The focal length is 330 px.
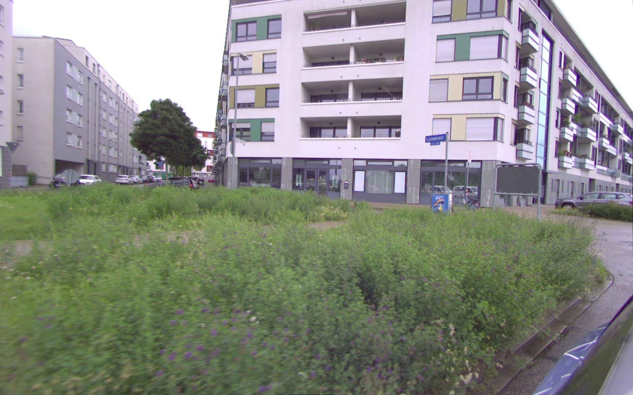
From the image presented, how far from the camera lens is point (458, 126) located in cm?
2369

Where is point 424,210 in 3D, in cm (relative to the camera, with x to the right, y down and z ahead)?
(274, 39, 797)

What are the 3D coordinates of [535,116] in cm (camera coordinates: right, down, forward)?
(1776, -598, 2608)

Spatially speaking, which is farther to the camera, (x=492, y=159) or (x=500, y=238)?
(x=492, y=159)

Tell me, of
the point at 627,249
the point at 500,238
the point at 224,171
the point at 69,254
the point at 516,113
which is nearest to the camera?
the point at 69,254

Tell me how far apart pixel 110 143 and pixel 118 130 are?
6.05m

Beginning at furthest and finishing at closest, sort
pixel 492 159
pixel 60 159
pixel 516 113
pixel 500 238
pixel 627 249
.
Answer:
1. pixel 60 159
2. pixel 516 113
3. pixel 492 159
4. pixel 627 249
5. pixel 500 238

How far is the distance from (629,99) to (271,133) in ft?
225

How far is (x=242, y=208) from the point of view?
1043cm

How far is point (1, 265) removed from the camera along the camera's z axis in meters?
3.96

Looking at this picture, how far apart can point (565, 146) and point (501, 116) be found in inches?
712

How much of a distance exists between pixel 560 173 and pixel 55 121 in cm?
5433

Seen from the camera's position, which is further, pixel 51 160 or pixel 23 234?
pixel 51 160

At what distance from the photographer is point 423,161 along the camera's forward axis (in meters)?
24.6

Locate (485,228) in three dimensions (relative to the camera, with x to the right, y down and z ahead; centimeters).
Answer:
(265, 52, 499)

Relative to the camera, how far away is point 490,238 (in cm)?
466

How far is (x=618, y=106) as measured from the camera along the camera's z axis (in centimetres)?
5284

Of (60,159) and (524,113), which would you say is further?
(60,159)

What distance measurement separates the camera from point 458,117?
77.7 feet

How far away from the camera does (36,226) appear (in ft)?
24.2

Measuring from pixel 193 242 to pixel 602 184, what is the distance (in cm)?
5986

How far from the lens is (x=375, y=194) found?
25.6 metres

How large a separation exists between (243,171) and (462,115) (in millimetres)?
20287
